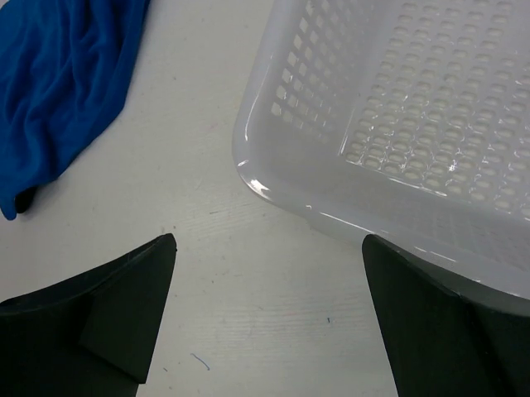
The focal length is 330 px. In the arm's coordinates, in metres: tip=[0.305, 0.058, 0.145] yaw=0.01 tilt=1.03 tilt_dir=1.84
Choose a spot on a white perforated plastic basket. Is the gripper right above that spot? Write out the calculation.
White perforated plastic basket: at (383, 123)
Going straight down, the gripper lands at: (331, 239)
Error right in the image ≈ 0.045 m
Error up in the image ≈ 0.091 m
Image right, in the arm's axes = (cos(yaw), sin(yaw)) = (cos(0.01), sin(0.01)) = (1.000, 0.010)
Image up, in the arm's axes = (-sin(yaw), cos(yaw)) = (-0.010, 1.000)
Move = error right * image right + error up * image up = 0.045 * (1.000, 0.010) + 0.091 * (-0.010, 1.000) = (0.044, 0.091) m
Target = tip + move = (0.305, 0.058) + (0.044, 0.091) = (0.349, 0.149) m
Length of the move = sqrt(0.044^2 + 0.091^2) = 0.101 m
Lined up (within 0.02 m)? 0.101 >= 0.02, so no
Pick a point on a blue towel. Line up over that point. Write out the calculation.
Blue towel: at (69, 51)
Going straight down, the gripper lands at: (331, 239)
Error right in the image ≈ -0.288 m
Error up in the image ≈ 0.210 m
Image right, in the arm's axes = (cos(yaw), sin(yaw)) = (cos(0.01), sin(0.01)) = (1.000, 0.010)
Image up, in the arm's axes = (-sin(yaw), cos(yaw)) = (-0.010, 1.000)
Move = error right * image right + error up * image up = -0.288 * (1.000, 0.010) + 0.210 * (-0.010, 1.000) = (-0.290, 0.207) m
Target = tip + move = (0.305, 0.058) + (-0.290, 0.207) = (0.015, 0.265) m
Length of the move = sqrt((-0.290)^2 + 0.207^2) = 0.356 m
Lined up before moving (within 0.02 m)? 0.356 >= 0.02, so no
